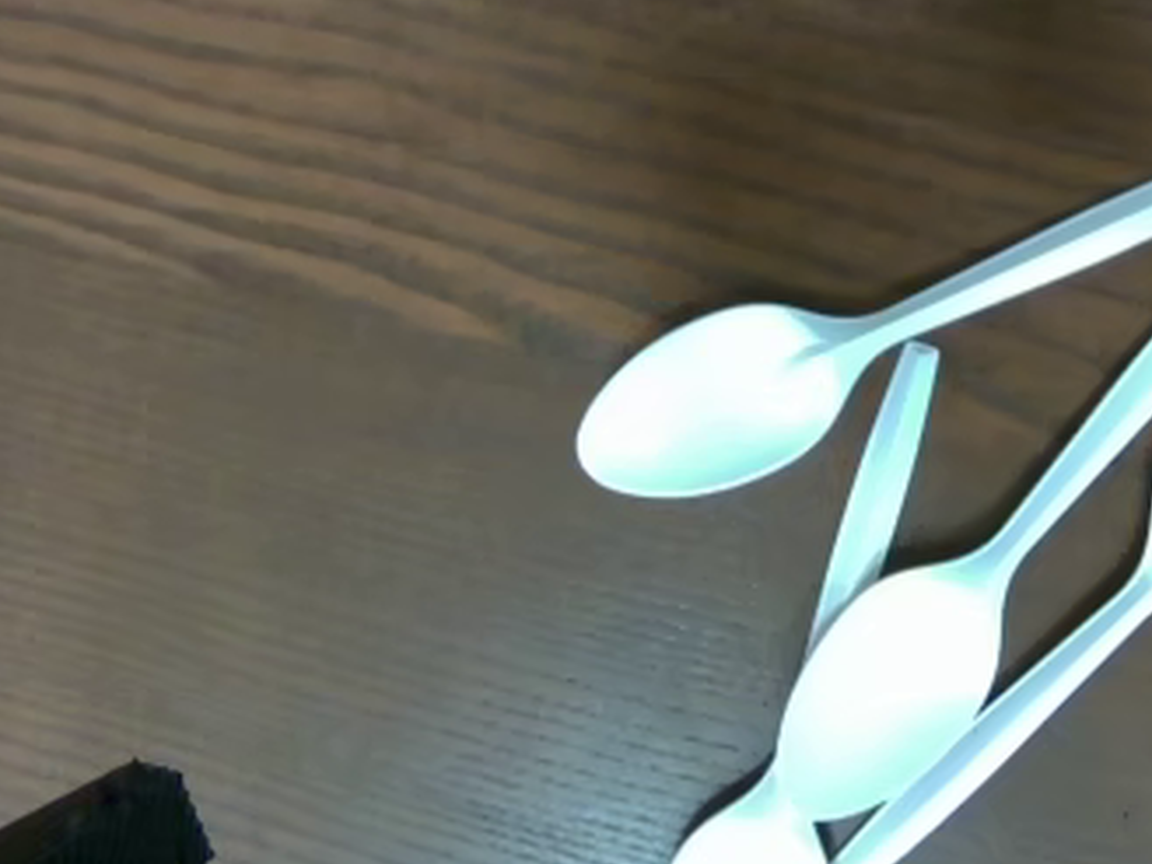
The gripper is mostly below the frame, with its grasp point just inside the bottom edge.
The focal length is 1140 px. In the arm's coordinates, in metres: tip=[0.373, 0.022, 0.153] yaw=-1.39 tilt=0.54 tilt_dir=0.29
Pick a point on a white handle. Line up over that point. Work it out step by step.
White handle: pixel (1132, 218)
Going straight down, the gripper lands at: (749, 634)
Offset right in the image ≈ 0.084 m
Offset up in the image ≈ 0.093 m
Image right, in the arm's axes = (cos(yaw), sin(yaw)) = (cos(-1.39), sin(-1.39)) = (0.180, -0.984)
Image up, in the arm's axes = (-sin(yaw), cos(yaw)) = (0.984, 0.180)
Move = offset right · image right + offset up · image up = 0.084 · (0.180, -0.984) + 0.093 · (0.984, 0.180) = (0.107, -0.066) m
New position = tip + move = (0.373, 0.022) + (0.107, -0.066) = (0.480, -0.044) m
Length of the move = √(0.107² + (-0.066)²) = 0.126 m
Lined up before moving (within 0.02 m)? 0.126 ≥ 0.02, so no
